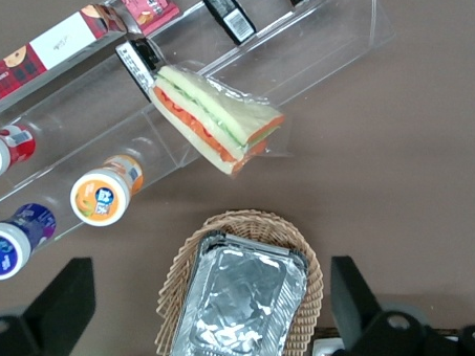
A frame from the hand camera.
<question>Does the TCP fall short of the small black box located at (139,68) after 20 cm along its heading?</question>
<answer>yep</answer>
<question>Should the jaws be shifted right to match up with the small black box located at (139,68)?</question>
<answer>nope</answer>
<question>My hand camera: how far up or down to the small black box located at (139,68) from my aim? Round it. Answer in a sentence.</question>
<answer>The up/down offset of the small black box located at (139,68) from the tool axis, in the gripper's own frame, is 7 cm up.</answer>
